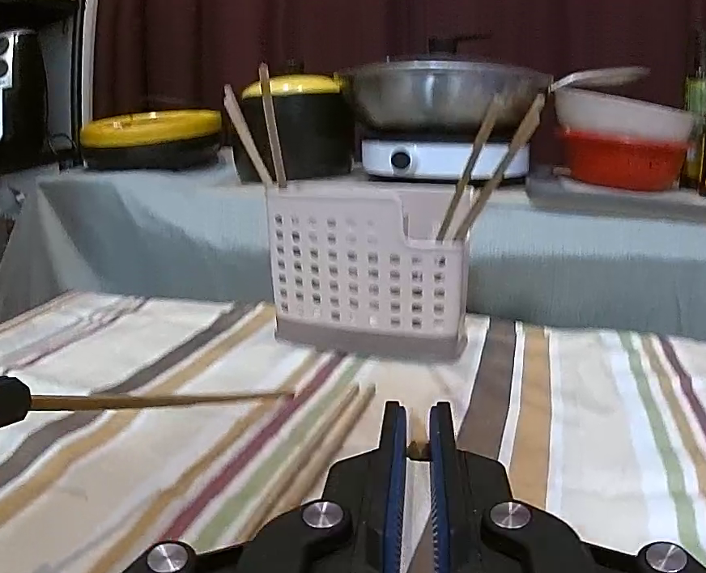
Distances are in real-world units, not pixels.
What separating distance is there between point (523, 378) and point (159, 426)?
0.293 meters

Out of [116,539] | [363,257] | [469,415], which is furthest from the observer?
[363,257]

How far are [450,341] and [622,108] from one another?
1.296 ft

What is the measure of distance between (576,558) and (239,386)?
36.6 centimetres

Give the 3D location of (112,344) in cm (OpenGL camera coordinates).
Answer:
(-25.7, -5.9, -48.3)

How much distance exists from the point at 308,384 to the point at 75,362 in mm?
247

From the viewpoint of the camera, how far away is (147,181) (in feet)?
2.583

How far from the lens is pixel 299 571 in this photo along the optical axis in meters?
0.066

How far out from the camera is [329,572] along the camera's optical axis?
70mm

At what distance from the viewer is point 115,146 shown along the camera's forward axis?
0.802 metres

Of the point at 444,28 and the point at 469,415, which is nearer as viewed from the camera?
the point at 469,415

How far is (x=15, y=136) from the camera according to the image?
0.936 m

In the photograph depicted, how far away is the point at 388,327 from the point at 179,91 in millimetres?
1087

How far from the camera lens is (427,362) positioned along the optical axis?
43.5cm

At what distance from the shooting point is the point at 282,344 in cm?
48.0

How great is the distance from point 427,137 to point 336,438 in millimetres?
436

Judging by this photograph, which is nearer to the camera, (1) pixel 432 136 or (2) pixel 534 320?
(2) pixel 534 320

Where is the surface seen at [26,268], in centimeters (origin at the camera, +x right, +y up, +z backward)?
(-65.4, 3.8, -83.8)

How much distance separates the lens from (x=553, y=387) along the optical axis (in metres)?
0.374

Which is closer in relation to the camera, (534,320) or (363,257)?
(363,257)

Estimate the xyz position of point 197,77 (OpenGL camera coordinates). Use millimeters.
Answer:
(-429, 556, -1214)

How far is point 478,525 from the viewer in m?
0.077

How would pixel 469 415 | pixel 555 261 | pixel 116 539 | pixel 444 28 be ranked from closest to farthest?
pixel 116 539 < pixel 469 415 < pixel 555 261 < pixel 444 28
